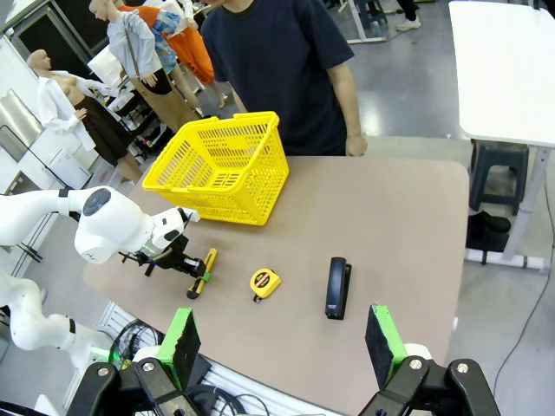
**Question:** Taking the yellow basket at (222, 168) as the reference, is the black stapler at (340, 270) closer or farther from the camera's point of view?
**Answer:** Closer

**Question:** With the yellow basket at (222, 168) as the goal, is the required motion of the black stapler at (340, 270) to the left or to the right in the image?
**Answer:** Left

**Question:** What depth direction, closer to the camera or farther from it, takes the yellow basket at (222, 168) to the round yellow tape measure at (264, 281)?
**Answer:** Closer

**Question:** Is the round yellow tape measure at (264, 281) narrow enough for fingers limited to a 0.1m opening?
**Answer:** Yes

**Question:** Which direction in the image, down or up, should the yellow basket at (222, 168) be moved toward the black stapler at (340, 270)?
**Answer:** Down

